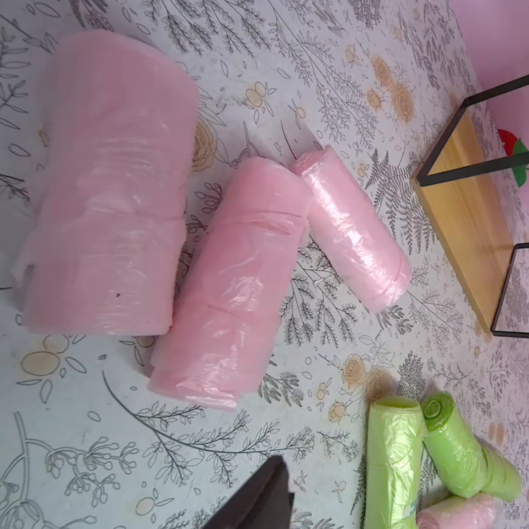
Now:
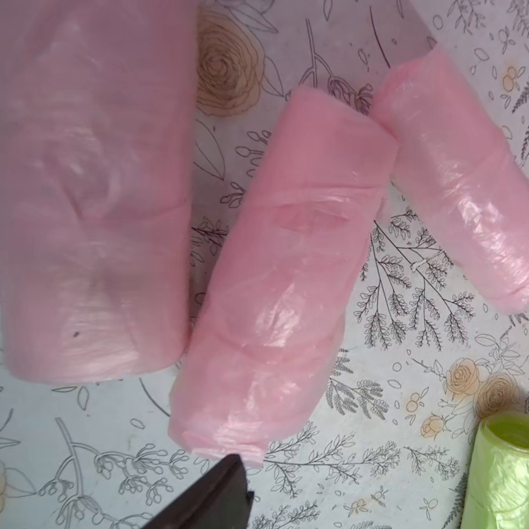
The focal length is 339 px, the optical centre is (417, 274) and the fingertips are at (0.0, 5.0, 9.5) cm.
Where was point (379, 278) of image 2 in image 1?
[292, 290]
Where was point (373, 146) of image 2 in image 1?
[301, 193]
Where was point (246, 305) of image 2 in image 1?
[232, 282]
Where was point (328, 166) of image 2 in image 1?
[277, 201]
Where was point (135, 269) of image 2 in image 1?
[156, 254]
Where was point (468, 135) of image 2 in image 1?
[351, 194]
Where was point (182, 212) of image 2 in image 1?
[179, 223]
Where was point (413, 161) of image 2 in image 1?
[320, 207]
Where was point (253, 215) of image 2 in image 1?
[228, 228]
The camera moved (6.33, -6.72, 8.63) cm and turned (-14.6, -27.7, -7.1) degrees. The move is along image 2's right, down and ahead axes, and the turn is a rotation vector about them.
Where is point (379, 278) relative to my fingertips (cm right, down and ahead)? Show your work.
Match in image 1: (292, 290)
Lens distortion: small
With the camera's turn undone = (292, 290) rotated by (14.6, 27.7, 7.1) degrees = (465, 197)
Parallax in x = 465 − 379 = 86 px
Pixels from centre = 465 − 417 = 48 px
Depth = (focal length × move right − pixels from centre × move ahead) ÷ parallax = (339 × 6.33 − 48 × 8.63) ÷ 86 = (2145.87 − 414.24) ÷ 86 = 1731.63 ÷ 86 = 20.1 cm
Right of the camera = (x − centre x) × depth ÷ focal length = (379 − 417) × 20.1 ÷ 339 = -2.3 cm
Down from the camera = (y − centre y) × depth ÷ focal length = (278 − 274) × 20.1 ÷ 339 = 0.2 cm
From the fingertips = (right, down, depth) − fingertips = (-2.3, 0.2, 20.1) − (0.0, 5.0, 9.5) = (-2.3, -4.8, 10.6) cm
Between the fingers? no
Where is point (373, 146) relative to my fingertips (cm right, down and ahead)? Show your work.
Match in image 1: (301, 193)
Lens distortion: small
With the camera's turn undone = (301, 193) rotated by (14.6, 27.7, 7.1) degrees = (484, 93)
Parallax in x = 484 − 373 = 111 px
Pixels from centre = 484 − 417 = 67 px
Depth = (focal length × move right − pixels from centre × move ahead) ÷ parallax = (339 × 6.33 − 67 × 8.63) ÷ 111 = (2145.87 − 578.21) ÷ 111 = 1567.66 ÷ 111 = 14.1 cm
Right of the camera ≈ -1.8 cm
Down from the camera ≈ -5.0 cm
From the fingertips = (right, down, depth) − fingertips = (-1.8, -5.0, 14.1) − (0.0, 5.0, 9.5) = (-1.8, -10.0, 4.6) cm
Between the fingers? no
